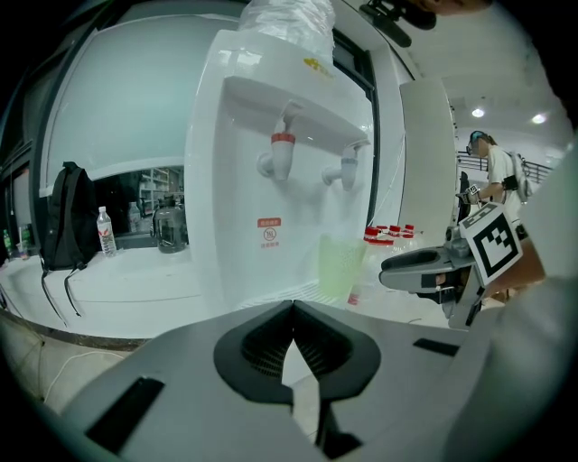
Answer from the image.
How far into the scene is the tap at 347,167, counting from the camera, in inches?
6.9 inches
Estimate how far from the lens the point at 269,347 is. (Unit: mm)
72 millimeters
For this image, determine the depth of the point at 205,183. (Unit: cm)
10.9 centimeters
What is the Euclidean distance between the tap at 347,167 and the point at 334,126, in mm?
80 millimeters
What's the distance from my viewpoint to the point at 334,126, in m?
0.184 meters
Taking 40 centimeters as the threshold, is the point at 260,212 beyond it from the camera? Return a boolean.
False
